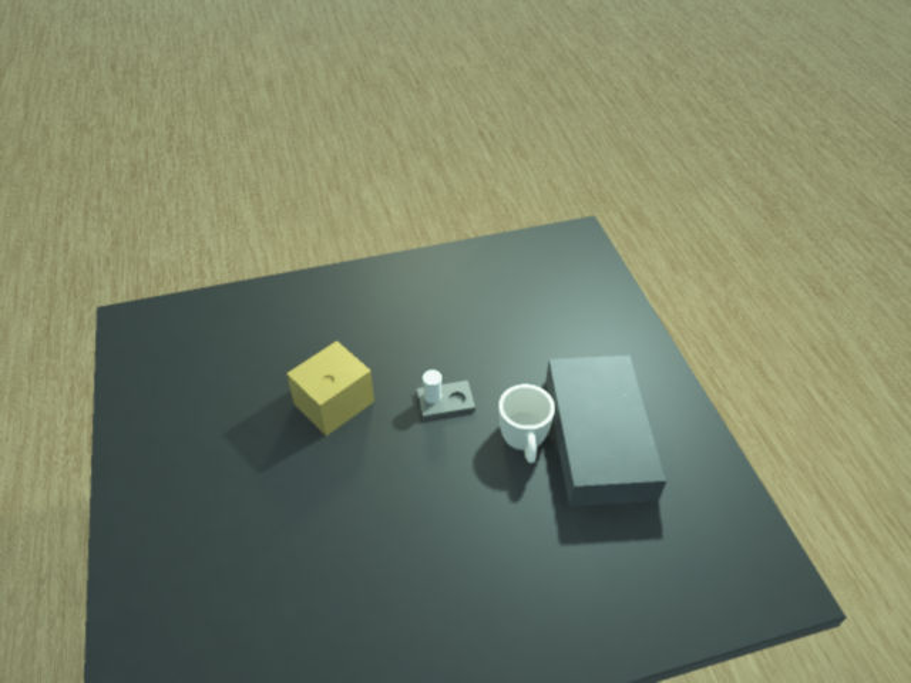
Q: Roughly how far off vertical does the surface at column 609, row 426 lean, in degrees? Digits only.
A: 90
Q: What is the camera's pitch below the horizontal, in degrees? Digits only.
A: 48
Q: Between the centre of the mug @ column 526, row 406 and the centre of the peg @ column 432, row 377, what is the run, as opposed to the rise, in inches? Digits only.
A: 5.4
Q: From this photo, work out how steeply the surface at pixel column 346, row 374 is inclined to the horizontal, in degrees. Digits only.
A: 1
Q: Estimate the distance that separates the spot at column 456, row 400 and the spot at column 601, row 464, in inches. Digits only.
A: 9.1
